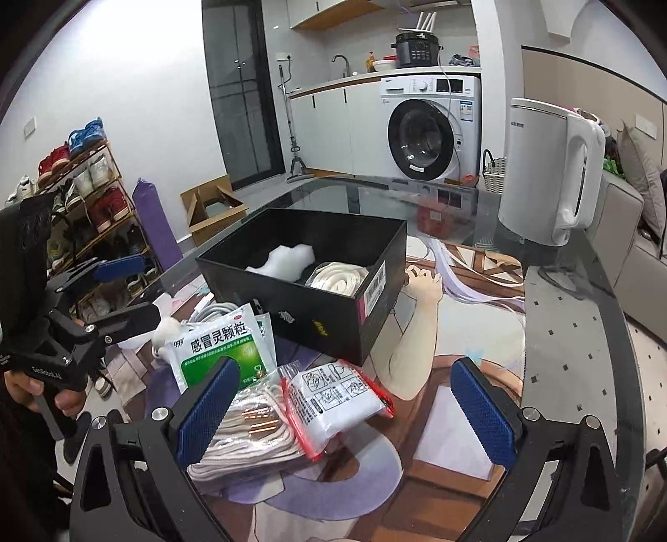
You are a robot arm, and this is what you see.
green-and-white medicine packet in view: YES
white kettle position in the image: (545, 174)
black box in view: YES
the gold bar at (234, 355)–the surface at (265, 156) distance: not in the image
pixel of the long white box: not visible
